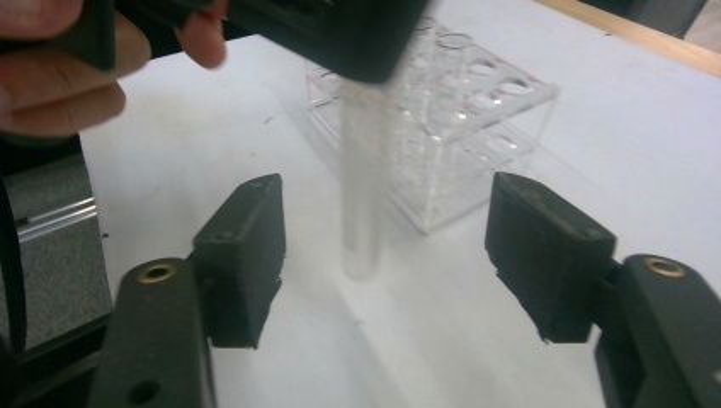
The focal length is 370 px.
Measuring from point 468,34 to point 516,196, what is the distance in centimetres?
35.6

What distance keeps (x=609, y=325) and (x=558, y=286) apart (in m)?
0.011

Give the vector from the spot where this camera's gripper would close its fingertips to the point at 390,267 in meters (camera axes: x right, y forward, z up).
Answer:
(0.008, 0.093, -0.029)

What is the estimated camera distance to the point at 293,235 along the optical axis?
0.726ft

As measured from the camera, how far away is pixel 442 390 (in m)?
0.163

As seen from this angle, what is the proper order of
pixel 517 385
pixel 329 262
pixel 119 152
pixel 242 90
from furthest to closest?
1. pixel 242 90
2. pixel 119 152
3. pixel 329 262
4. pixel 517 385

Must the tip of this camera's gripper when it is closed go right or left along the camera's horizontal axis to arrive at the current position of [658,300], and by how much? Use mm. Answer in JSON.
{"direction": "right", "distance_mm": 41}

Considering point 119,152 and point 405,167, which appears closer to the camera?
point 405,167

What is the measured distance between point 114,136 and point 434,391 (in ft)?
0.947

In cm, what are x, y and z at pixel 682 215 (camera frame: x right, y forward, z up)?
(19.9, 22.7, -0.7)

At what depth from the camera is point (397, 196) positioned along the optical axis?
237 millimetres

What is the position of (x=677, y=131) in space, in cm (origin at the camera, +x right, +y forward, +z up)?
(24.2, 28.0, 5.5)

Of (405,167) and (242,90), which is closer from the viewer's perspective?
(405,167)

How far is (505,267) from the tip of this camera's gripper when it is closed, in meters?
0.035

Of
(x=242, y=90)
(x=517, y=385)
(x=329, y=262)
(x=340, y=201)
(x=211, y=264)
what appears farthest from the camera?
(x=242, y=90)

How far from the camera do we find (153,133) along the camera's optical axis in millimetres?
287

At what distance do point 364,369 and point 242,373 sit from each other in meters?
0.056

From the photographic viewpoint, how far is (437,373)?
0.552ft

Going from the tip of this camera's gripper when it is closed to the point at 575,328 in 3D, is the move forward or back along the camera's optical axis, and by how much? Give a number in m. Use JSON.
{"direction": "back", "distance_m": 0.033}

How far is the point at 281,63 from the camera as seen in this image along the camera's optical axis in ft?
1.163

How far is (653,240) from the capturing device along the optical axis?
0.215m

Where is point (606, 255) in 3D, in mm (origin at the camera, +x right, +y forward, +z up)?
(49, 73, -10)

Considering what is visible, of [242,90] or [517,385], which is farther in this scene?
[242,90]

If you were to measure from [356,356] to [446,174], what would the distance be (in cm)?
10.6

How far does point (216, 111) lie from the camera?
0.305 m

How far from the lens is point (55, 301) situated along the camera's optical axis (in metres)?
0.941

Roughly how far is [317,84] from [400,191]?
111 millimetres
